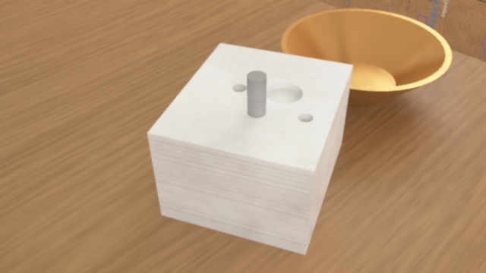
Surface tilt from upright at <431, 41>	42 degrees
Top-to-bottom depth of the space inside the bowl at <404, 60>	3.2 cm
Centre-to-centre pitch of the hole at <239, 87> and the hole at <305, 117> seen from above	4.6 cm
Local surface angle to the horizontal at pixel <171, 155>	90 degrees
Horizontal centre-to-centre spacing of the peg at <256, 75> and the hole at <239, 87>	2.6 cm
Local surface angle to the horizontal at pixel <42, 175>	0 degrees
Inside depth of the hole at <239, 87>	0.5 cm
